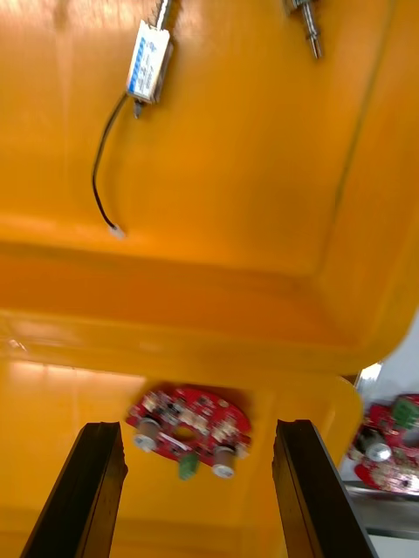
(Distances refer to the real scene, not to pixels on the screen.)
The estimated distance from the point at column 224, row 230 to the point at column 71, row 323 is four inches.
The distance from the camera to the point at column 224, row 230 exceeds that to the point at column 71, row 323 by two inches.
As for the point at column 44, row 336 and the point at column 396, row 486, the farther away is the point at column 396, row 486.
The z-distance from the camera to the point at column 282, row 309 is seven inches.
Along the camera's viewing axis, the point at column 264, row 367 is six inches out.
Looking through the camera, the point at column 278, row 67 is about seven inches away.
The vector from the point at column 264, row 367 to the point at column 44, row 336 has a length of four inches.
